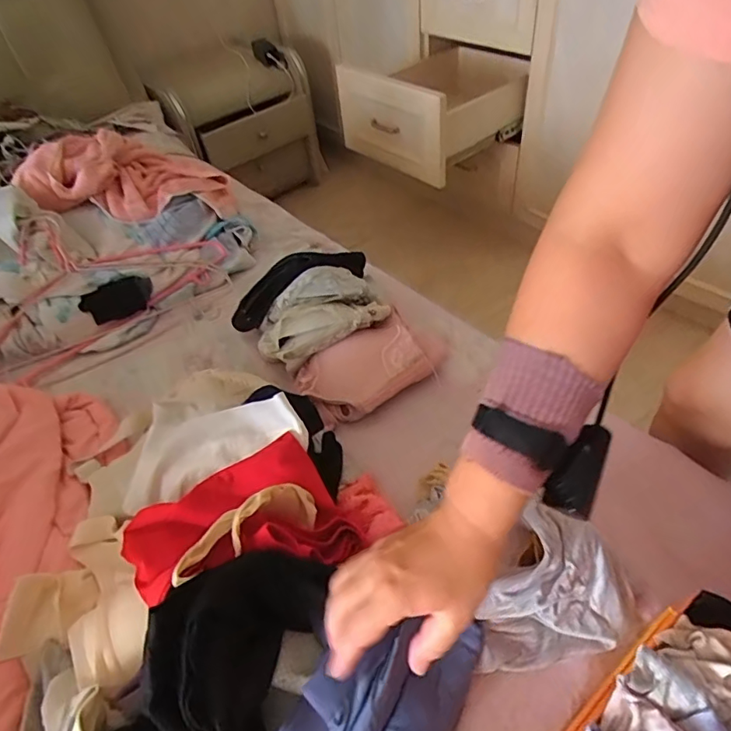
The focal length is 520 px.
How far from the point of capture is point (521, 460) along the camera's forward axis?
0.350m

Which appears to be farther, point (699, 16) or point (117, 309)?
point (117, 309)

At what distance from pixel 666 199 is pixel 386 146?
1.095 metres

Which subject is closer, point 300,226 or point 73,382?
point 73,382

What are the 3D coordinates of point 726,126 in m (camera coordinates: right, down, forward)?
(0.185, -0.123, 0.265)

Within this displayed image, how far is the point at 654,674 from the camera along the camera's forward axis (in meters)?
0.357

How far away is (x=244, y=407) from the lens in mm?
538

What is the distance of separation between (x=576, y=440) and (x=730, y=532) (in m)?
0.375

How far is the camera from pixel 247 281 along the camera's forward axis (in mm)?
892

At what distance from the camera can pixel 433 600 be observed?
1.131ft

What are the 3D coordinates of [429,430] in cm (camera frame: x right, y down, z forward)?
(8.0, 8.1, 64.5)

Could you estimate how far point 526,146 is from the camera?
1.401 m

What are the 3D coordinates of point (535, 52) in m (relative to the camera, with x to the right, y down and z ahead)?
(0.415, -0.764, 1.261)

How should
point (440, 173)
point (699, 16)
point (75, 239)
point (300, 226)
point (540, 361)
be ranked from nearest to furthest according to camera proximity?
point (699, 16)
point (540, 361)
point (75, 239)
point (300, 226)
point (440, 173)

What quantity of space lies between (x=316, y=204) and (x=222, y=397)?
3.769 ft

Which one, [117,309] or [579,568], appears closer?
[579,568]

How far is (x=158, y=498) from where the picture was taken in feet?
1.662

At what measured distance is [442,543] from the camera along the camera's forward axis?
0.356 metres

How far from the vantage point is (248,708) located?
0.391m

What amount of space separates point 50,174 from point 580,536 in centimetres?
90.5

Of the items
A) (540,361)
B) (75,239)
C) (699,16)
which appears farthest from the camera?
(75,239)

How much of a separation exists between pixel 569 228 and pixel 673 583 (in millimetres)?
458

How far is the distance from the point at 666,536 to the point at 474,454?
1.275 ft
